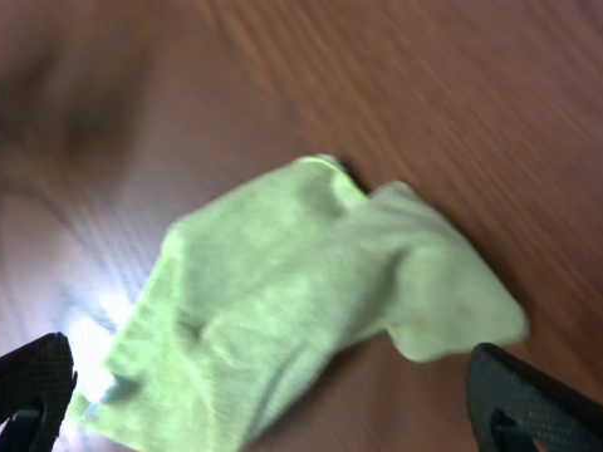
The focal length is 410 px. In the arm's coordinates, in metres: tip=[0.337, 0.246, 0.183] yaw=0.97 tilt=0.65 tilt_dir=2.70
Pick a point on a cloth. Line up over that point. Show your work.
Cloth: at (308, 265)
Spot straight below the gripper: (294, 339)
Offset right in the image ≈ 0.008 m
Offset up in the image ≈ 0.038 m
Image right, in the arm's axes = (cos(yaw), sin(yaw)) = (cos(0.97), sin(0.97)) = (0.565, 0.825)
Image up, in the arm's axes = (-sin(yaw), cos(yaw)) = (-0.825, 0.565)
Move = offset right × image right + offset up × image up = 0.008 × (0.565, 0.825) + 0.038 × (-0.825, 0.565) = (-0.027, 0.028) m
Target = tip + move = (0.337, 0.246) + (-0.027, 0.028) = (0.310, 0.274) m
Length of the move = √((-0.027)² + 0.028²) = 0.039 m
Lined up to begin with (within 0.02 m)? 0.039 ≥ 0.02, so no
